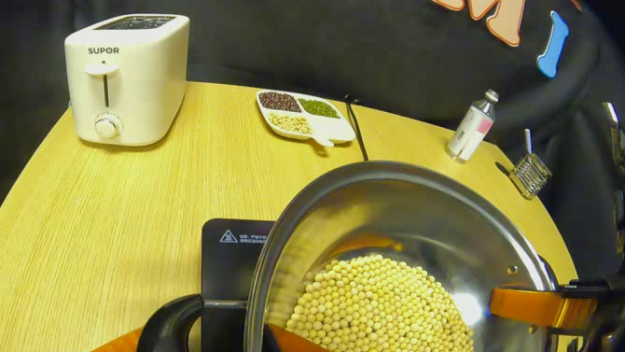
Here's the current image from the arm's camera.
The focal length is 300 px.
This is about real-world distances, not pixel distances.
The spot at pixel 387,252 to the spot at pixel 274,107, how far?
Answer:
344 mm
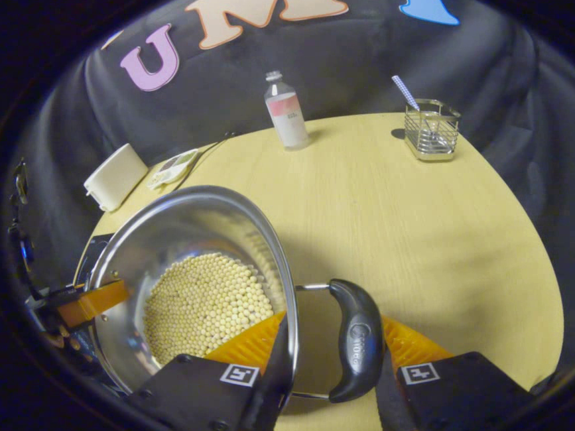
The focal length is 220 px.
The spot at pixel 457,164 to the spot at pixel 209,142, how far?
Answer:
691 mm
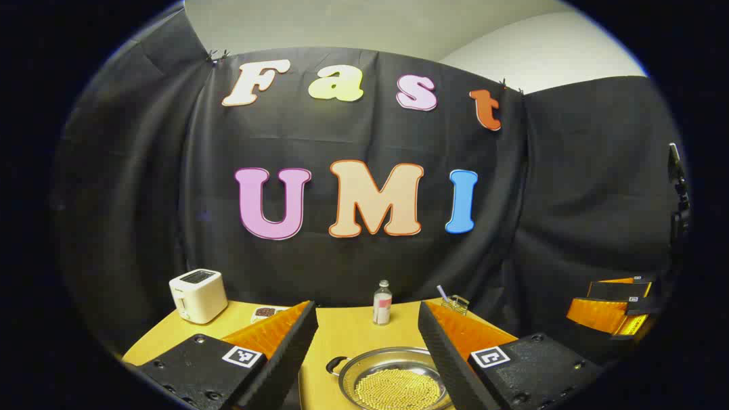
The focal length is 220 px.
The spot at pixel 503,93 to the spot at pixel 234,236, how far?
Answer:
1513 mm
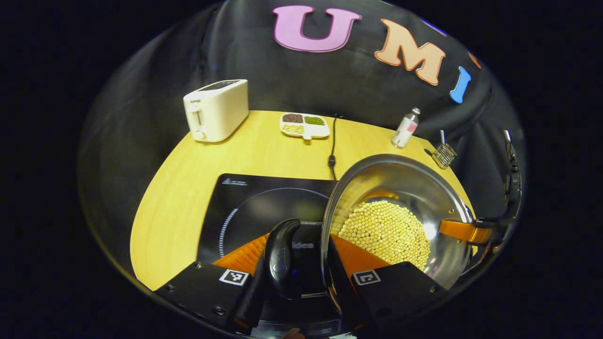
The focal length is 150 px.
The spot at pixel 247,203 to the spot at pixel 325,242, how far?
Answer:
154 mm
